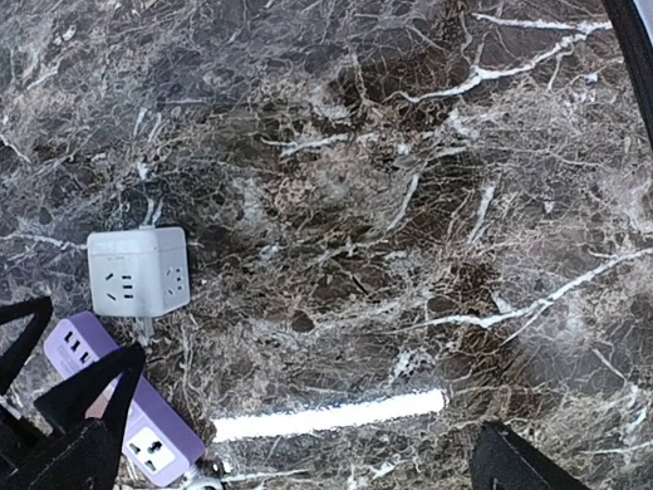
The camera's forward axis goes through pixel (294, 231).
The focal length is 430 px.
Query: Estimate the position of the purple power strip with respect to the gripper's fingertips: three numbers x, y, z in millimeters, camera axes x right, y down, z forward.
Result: (-105, 116, 208)
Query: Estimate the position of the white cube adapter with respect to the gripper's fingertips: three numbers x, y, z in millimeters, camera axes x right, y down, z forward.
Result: (-100, -30, 170)
